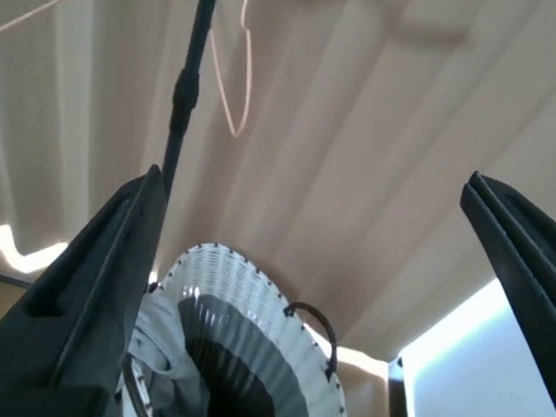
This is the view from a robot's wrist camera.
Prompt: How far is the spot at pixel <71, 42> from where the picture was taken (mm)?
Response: Somewhere near 729 mm.

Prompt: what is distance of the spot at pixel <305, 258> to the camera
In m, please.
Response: 1.135 m.

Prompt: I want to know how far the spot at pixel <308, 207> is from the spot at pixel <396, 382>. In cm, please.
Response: They're about 67.4 cm apart.

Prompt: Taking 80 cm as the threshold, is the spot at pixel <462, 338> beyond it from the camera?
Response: Yes.

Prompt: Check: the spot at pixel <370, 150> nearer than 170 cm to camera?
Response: Yes.

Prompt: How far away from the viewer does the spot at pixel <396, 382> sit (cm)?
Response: It's roughly 127.4 cm from the lens.

